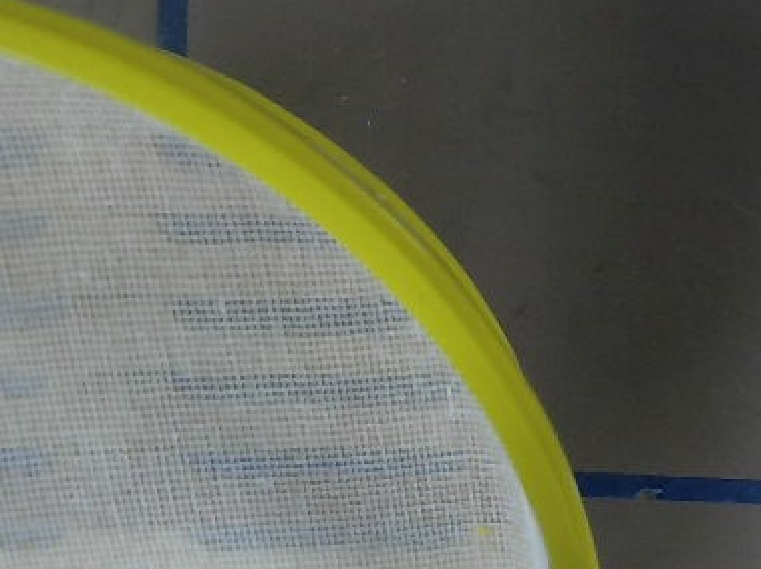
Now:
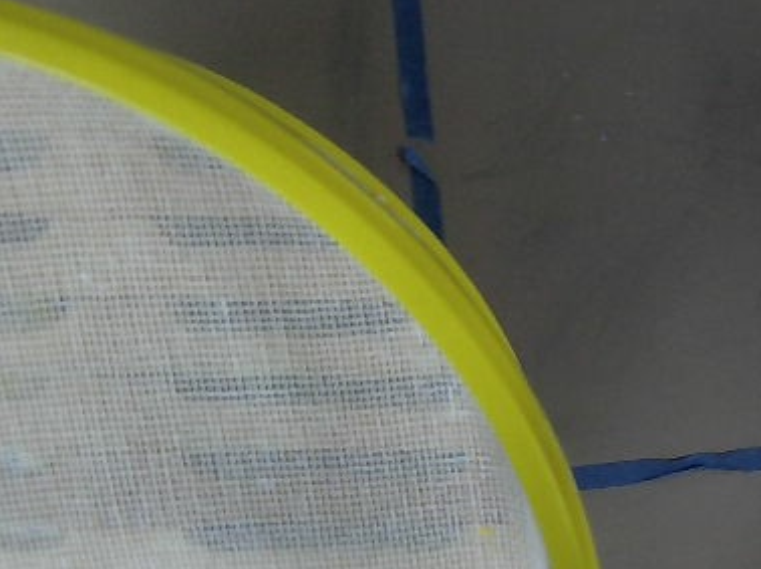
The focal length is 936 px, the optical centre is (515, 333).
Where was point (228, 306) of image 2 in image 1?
moved
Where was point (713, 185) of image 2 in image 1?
[480, 190]
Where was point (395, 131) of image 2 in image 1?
hidden
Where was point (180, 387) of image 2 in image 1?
moved
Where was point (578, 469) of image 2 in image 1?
hidden
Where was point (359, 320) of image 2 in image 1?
moved
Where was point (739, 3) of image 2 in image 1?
[532, 1]
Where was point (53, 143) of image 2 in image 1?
moved
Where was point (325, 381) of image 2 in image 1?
moved
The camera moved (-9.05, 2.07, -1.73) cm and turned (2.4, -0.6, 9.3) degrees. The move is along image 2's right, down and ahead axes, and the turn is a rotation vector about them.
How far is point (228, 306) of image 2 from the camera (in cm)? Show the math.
Match in image 1: it moved, so can't triangulate
Depth by eye ≈ 15.8 cm
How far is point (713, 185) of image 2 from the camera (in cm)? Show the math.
Match in image 1: (480, 190)
Lens distortion: small
Without the rotation = (480, 190) rotated by (-2.4, 0.6, -9.3) degrees = (471, 236)
Shift in x = 471 - 713 = -242 px
Pixels from centre = 471 - 515 = -44 px
Depth = (focal length * move right - pixels from centre * move ahead) / shift = (936 * (-9.05) - (-44) * (-1.73)) / (-242) = (-8470.8 - 76.12) / (-242) = -8546.92 / (-242) = 35.3 cm
